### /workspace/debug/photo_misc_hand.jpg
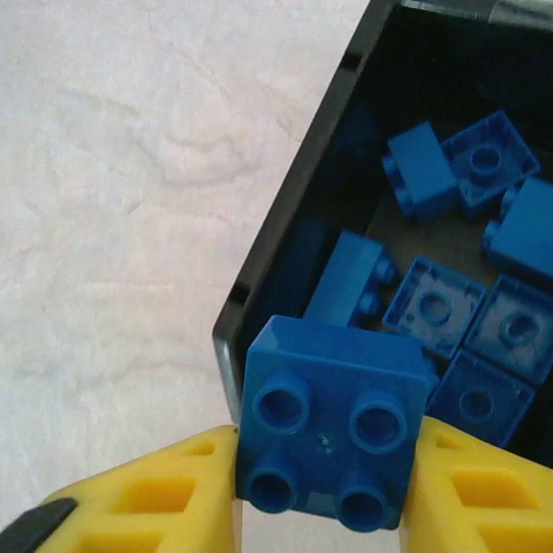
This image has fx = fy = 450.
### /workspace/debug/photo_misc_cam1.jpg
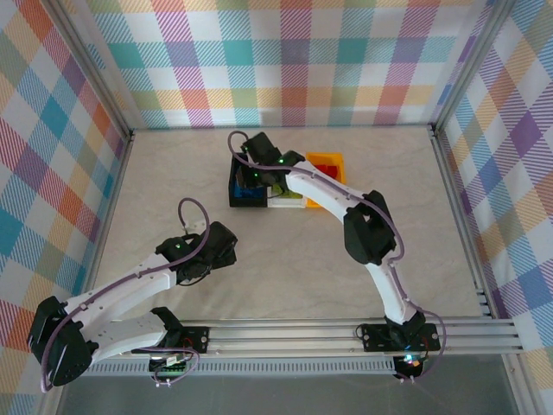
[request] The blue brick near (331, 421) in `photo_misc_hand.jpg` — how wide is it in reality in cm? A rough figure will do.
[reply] Around 3 centimetres.
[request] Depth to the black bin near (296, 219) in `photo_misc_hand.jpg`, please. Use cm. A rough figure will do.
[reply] Around 16 centimetres.
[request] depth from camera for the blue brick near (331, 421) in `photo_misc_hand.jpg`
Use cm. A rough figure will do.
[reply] Around 8 centimetres.
